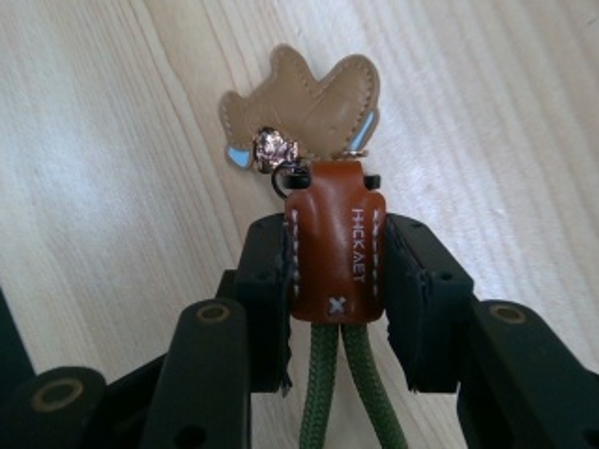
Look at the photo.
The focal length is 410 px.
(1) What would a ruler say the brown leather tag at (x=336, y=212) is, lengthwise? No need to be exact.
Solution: 3 cm.
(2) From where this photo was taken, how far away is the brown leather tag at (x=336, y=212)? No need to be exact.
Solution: 8 cm.
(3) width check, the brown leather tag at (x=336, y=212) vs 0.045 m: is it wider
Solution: No.
